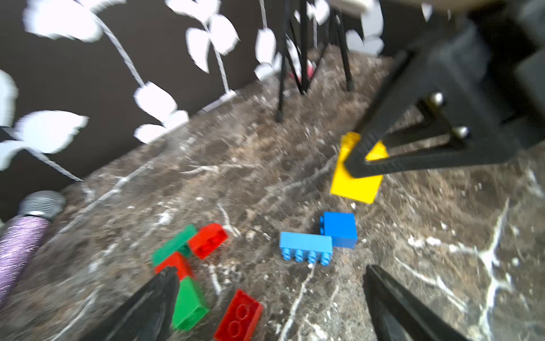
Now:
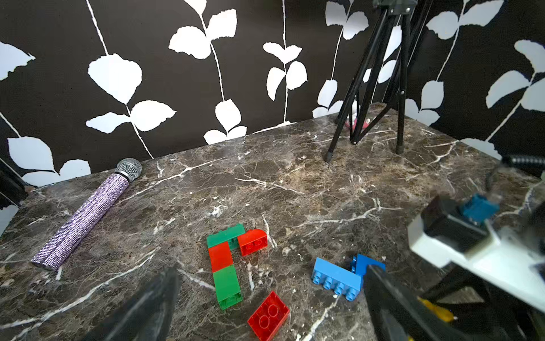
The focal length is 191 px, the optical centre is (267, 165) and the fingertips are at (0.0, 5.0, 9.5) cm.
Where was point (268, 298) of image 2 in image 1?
[235, 298]
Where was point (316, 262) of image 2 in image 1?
[281, 238]
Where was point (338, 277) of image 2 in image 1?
[307, 246]
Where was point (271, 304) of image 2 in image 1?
[240, 304]
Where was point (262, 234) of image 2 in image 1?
[218, 226]
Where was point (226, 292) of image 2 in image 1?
[185, 311]
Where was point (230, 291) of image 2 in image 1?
[188, 308]
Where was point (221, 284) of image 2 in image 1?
[179, 303]
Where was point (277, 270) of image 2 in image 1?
[244, 260]
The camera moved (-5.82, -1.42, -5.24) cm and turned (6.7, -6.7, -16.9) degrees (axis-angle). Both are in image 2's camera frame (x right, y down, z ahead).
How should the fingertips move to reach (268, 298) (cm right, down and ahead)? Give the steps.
Match in image 1: (235, 298)
Lens distortion: small
Without the rotation = (235, 298) rotated by (-6.7, 6.7, 16.9) degrees = (213, 317)
Parallax in x = 213 − 268 = -55 px
Pixels from centre = 213 − 267 = -54 px
Depth = (focal length × move right − pixels from centre × move ahead) ÷ parallax = (191 × (-5.82) − (-54) × (-5.24)) ÷ (-55) = (-1111.62 − 282.96) ÷ (-55) = -1394.58 ÷ (-55) = 25.4 cm
Right of the camera ≈ 0.2 cm
Down from the camera ≈ 16.6 cm
From the fingertips = (right, down, depth) − fingertips = (0.2, 16.6, 25.4) − (0.0, 5.0, 9.5) = (0.2, 11.6, 15.9) cm
Between the fingers? no
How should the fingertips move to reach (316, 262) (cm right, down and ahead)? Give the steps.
Match in image 1: (281, 238)
Lens distortion: small
Without the rotation = (281, 238) rotated by (-6.7, 6.7, 16.9) degrees = (278, 270)
Parallax in x = 278 − 316 = -38 px
Pixels from centre = 278 − 267 = 11 px
Depth = (focal length × move right − pixels from centre × move ahead) ÷ parallax = (191 × (-5.82) − 11 × (-5.24)) ÷ (-38) = (-1111.62 − (-57.64)) ÷ (-38) = -1053.98 ÷ (-38) = 27.7 cm
Right of the camera ≈ 7.1 cm
Down from the camera ≈ 13.1 cm
From the fingertips = (right, down, depth) − fingertips = (7.1, 13.1, 27.7) − (0.0, 5.0, 9.5) = (7.1, 8.1, 18.2) cm
Between the fingers? no
